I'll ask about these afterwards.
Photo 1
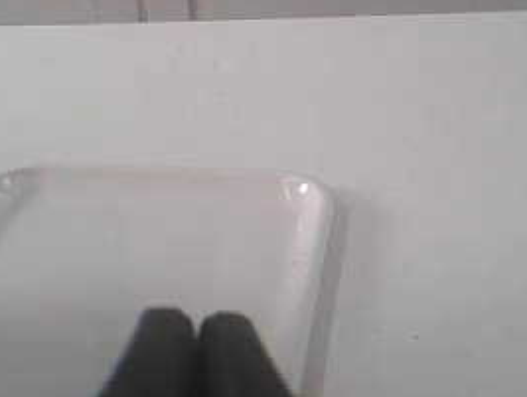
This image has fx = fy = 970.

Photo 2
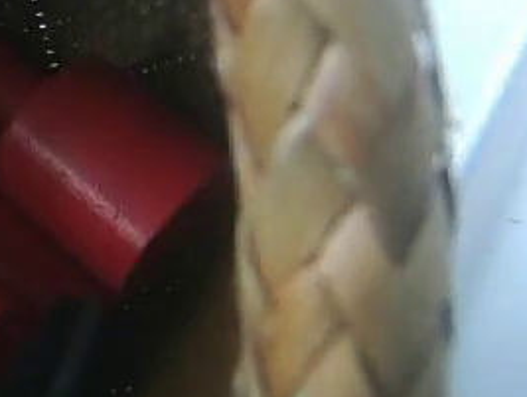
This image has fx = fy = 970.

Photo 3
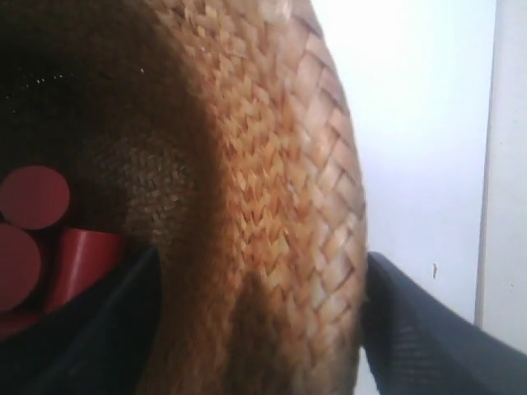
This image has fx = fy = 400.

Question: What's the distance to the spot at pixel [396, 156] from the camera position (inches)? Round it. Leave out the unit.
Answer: 16

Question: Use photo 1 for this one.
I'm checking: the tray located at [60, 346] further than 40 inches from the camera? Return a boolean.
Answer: false

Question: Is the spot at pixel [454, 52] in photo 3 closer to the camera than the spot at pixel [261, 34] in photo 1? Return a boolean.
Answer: true

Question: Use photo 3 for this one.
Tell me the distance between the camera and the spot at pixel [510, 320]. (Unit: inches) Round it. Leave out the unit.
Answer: 16

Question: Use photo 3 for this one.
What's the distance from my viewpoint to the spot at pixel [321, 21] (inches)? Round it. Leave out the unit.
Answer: 16

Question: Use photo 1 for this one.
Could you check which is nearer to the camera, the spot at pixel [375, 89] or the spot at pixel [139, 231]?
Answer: spot at pixel [139, 231]

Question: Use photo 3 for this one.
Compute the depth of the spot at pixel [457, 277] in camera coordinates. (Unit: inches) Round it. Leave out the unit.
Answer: 16

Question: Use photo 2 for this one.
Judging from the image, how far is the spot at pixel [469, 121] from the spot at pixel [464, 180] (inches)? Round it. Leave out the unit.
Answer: 1

